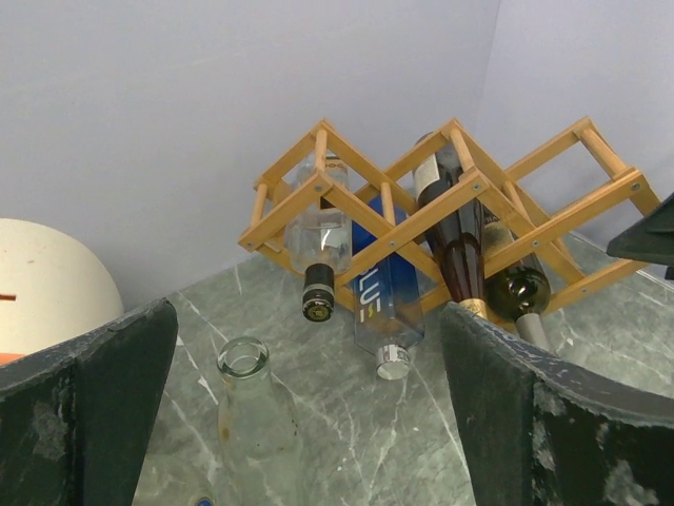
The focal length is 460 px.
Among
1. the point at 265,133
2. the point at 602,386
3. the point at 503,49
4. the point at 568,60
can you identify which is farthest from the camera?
the point at 503,49

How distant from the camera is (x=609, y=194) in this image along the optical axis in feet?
1.467

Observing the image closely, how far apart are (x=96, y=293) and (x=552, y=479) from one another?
1.344 ft

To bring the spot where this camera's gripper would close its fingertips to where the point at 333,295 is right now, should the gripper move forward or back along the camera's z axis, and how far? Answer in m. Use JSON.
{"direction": "forward", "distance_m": 0.274}

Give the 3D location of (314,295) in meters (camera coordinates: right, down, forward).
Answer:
(-0.021, 0.039, 0.416)

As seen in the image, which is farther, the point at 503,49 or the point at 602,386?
the point at 503,49

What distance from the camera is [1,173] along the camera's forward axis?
0.447 metres

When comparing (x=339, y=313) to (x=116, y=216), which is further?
(x=339, y=313)

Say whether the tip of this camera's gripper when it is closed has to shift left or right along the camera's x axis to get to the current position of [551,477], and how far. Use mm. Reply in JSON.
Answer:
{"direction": "right", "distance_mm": 46}

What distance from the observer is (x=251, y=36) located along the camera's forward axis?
0.527 meters

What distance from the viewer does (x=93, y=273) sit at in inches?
16.39

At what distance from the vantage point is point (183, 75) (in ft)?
1.654

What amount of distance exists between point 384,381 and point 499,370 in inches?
18.04

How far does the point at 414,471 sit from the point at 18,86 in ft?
1.761

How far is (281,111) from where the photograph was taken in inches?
23.93

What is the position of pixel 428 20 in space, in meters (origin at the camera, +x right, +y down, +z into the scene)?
(0.134, -0.343, 0.675)

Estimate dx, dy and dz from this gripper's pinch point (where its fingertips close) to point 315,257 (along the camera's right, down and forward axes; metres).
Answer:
(-0.012, -0.013, 0.317)

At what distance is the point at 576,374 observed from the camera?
88 mm

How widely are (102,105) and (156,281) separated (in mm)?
252

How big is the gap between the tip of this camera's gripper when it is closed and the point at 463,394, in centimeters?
5.5

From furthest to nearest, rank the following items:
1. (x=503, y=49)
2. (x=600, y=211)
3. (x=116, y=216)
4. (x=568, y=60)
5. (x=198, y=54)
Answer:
1. (x=503, y=49)
2. (x=568, y=60)
3. (x=116, y=216)
4. (x=198, y=54)
5. (x=600, y=211)

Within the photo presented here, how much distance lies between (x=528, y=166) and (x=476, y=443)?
1.703 ft

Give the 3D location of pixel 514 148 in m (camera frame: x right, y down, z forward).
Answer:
(0.324, -0.191, 0.838)

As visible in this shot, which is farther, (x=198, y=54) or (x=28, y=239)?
(x=198, y=54)

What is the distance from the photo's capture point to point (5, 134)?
43.1cm

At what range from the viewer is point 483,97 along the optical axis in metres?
0.846

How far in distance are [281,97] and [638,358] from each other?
555mm
